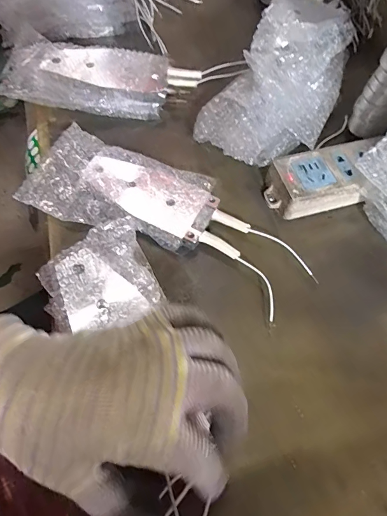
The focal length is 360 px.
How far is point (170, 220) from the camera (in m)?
0.314
